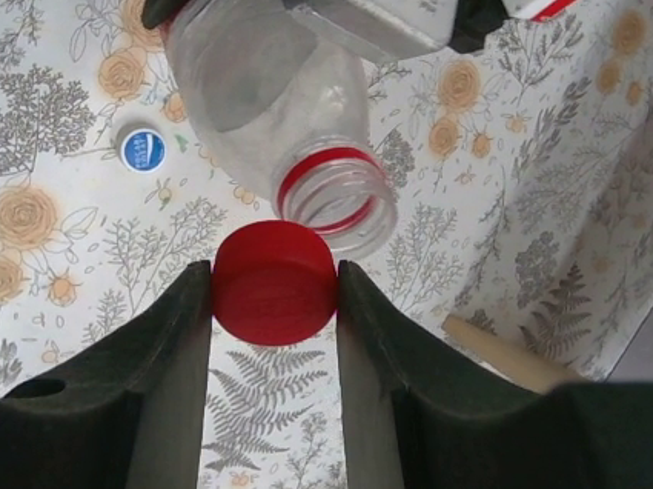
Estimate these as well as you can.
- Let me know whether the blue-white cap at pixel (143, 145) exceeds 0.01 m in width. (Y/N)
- Y
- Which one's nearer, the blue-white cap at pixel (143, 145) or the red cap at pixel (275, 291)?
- the red cap
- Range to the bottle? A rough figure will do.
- 0.18 m
